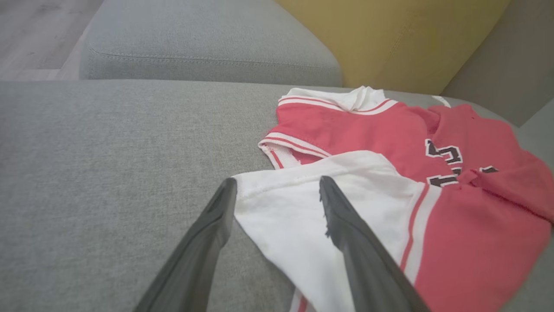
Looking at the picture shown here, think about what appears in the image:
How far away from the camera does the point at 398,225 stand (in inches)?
5.62

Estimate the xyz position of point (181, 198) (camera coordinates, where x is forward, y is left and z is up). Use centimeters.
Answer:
(13.6, 6.2, -2.1)

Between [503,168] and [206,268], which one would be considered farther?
[503,168]

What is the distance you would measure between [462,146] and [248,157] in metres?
0.235

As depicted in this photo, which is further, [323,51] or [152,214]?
[323,51]

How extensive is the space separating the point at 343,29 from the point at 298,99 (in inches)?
18.53

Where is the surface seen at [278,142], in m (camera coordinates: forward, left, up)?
(0.179, -0.001, 0.019)

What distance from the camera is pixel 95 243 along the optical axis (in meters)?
0.109

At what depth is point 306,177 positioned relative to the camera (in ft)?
0.515

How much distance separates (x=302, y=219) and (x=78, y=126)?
0.619ft

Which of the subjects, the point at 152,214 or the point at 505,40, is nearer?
the point at 152,214

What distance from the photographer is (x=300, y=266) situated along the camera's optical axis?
4.28 inches

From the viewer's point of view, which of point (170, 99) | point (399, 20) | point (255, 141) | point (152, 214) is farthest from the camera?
point (399, 20)

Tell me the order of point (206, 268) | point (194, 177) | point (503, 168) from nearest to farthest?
point (206, 268), point (194, 177), point (503, 168)

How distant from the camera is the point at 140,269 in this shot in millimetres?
105

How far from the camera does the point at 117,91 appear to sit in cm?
21.1

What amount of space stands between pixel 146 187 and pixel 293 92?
18.8 centimetres

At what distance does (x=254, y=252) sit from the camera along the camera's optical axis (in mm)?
123

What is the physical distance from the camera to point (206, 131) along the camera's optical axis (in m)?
0.185

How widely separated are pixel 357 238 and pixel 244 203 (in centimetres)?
8.2

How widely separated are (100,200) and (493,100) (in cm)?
82.1

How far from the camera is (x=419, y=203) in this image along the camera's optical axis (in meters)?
0.155

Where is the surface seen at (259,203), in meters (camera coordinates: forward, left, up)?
(0.139, 0.012, -0.025)
